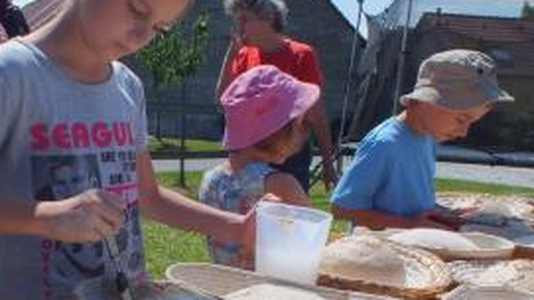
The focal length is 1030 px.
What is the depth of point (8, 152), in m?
1.485
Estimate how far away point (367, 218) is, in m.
2.303
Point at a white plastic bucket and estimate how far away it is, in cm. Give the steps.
Position in the image: (290, 241)
Edge pixels: (284, 204), (300, 283)
Apparent span = sqrt((300 - 284)^2 + (283 - 204)^2) = 81 px
Actual span ≈ 12.8 cm
Depth = focal length * actual span / apparent span = 1030 * 12.8 / 81 = 162.8 cm
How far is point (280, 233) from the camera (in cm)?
163.1
